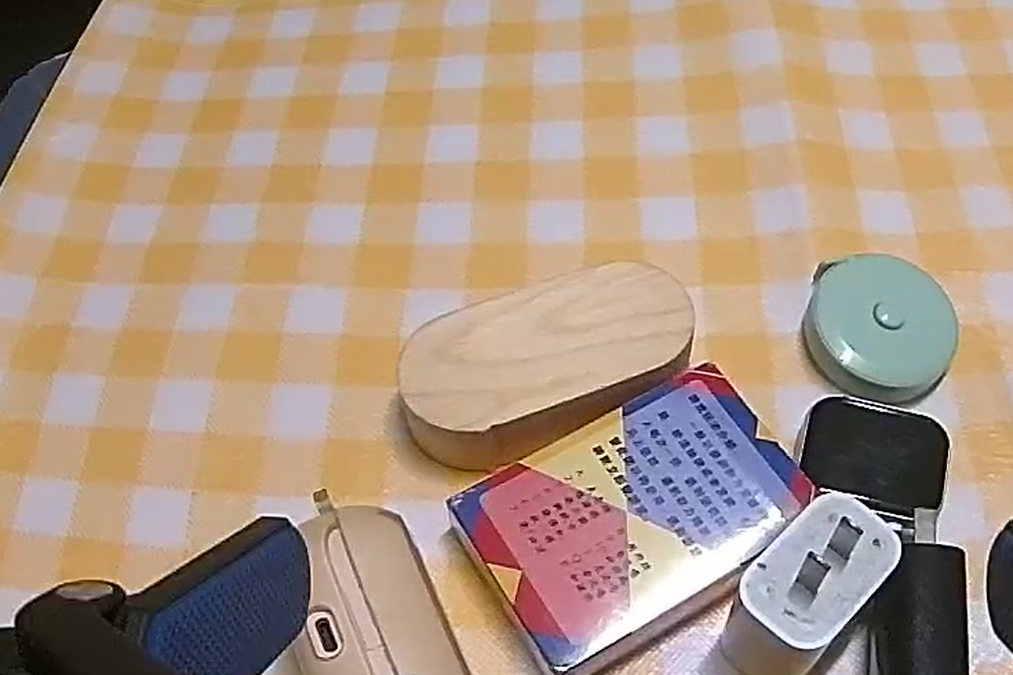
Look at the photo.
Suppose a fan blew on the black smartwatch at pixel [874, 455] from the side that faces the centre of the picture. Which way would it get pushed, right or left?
right
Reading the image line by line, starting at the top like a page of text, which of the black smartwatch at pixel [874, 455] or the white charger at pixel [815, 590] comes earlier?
the black smartwatch
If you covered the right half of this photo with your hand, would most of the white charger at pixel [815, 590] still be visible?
no
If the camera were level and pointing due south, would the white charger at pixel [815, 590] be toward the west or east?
west
